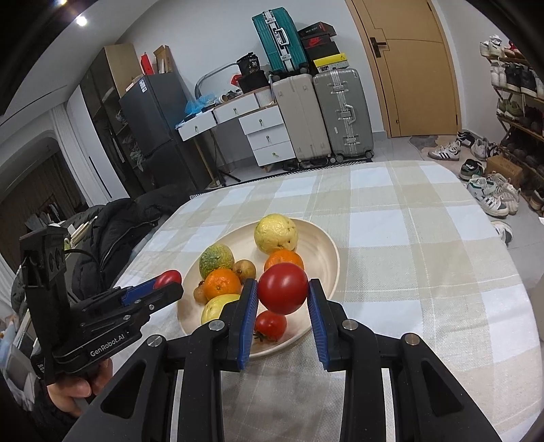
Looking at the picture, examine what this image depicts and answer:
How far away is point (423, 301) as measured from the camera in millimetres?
159

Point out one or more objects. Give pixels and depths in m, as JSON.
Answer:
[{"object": "cream plate", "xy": [324, 248], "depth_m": 0.237}, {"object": "black jacket", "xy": [115, 231], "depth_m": 0.594}]

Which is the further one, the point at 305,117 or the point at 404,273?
the point at 305,117

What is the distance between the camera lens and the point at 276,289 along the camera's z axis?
112 millimetres

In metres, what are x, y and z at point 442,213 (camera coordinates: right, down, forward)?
(0.228, -0.033, 0.231)

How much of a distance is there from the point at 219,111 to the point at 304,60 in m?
0.791

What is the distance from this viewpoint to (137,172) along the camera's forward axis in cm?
212.4

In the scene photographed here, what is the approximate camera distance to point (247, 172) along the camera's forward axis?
202.0 centimetres

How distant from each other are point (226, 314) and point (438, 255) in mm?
225

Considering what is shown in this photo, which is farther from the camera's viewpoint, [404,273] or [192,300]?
[192,300]

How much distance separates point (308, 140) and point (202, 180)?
116.8 cm

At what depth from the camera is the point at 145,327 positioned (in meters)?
0.237

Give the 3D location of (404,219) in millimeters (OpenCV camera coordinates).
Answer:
(166, -23, 251)

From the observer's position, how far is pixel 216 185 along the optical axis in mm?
2016

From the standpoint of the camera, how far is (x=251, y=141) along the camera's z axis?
1612 millimetres

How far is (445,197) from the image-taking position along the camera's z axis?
25.2cm

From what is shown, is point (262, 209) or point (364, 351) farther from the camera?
point (262, 209)

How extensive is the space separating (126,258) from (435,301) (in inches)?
33.57
